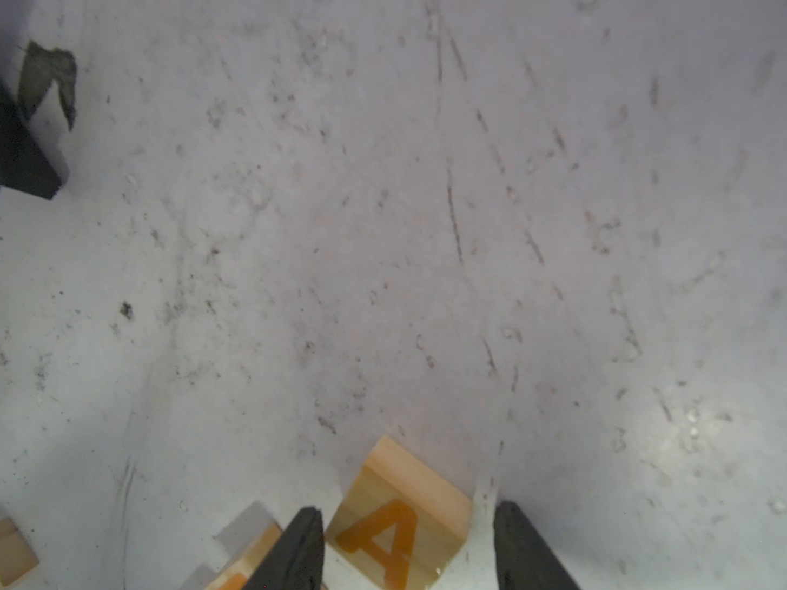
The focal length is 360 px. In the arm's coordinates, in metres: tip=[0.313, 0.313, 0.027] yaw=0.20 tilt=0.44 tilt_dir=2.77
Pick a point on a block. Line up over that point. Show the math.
Block: pixel (398, 528)
Spot straight below the gripper: (406, 524)
Error right in the image ≈ -0.002 m
Error up in the image ≈ 0.002 m
Image right, in the arm's axes = (cos(yaw), sin(yaw)) = (cos(0.20), sin(0.20)) = (0.980, 0.199)
Image up, in the arm's axes = (-sin(yaw), cos(yaw)) = (-0.199, 0.980)
Move = error right * image right + error up * image up = -0.002 * (0.980, 0.199) + 0.002 * (-0.199, 0.980) = (-0.002, 0.002) m
Goal = tip + move = (0.313, 0.313) + (-0.002, 0.002) = (0.311, 0.315) m
Distance to move = sqrt((-0.002)^2 + 0.002^2) = 0.003 m
Lined up before the move (within 0.02 m)? 0.003 < 0.02, so yes
